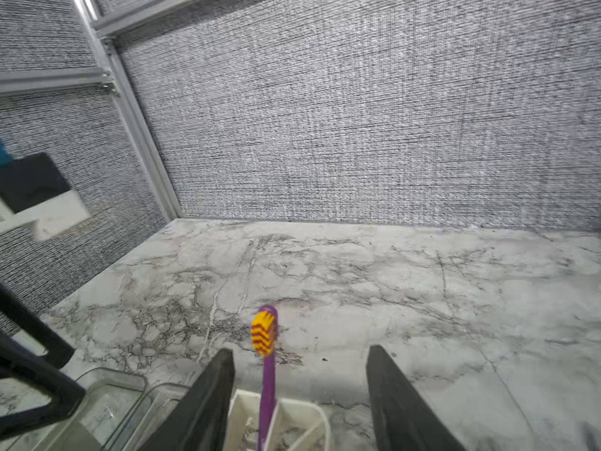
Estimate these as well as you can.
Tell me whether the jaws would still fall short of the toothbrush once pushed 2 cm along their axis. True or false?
true

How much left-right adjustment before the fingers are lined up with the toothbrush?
2.3 cm left

